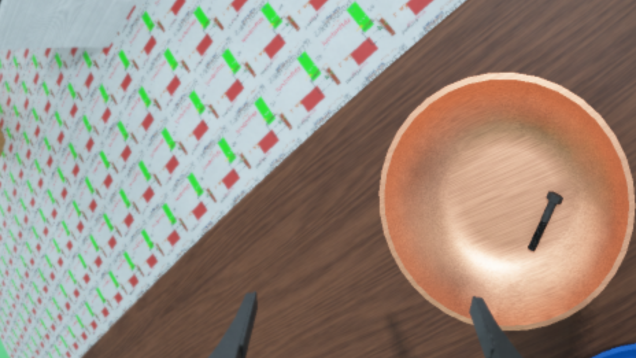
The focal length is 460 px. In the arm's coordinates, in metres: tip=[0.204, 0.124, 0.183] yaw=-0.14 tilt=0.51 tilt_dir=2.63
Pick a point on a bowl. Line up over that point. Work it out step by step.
Bowl: pixel (495, 199)
Where the gripper would land: (463, 204)
Gap right in the image ≈ 0.019 m
Gap up in the image ≈ 0.005 m
Image right, in the arm's axes = (cos(yaw), sin(yaw)) = (cos(-0.14), sin(-0.14)) = (0.990, -0.140)
Image up, in the arm's axes = (-sin(yaw), cos(yaw)) = (0.140, 0.990)
Move = gap right × image right + gap up × image up = 0.019 × (0.990, -0.140) + 0.005 × (0.140, 0.990) = (0.020, 0.002) m
Goal = tip + move = (0.204, 0.124) + (0.020, 0.002) = (0.224, 0.126) m
Length of the move = √(0.020² + 0.002²) = 0.02010 m
Lined up already (within 0.02 m)? 0.02010 ≥ 0.02, so no
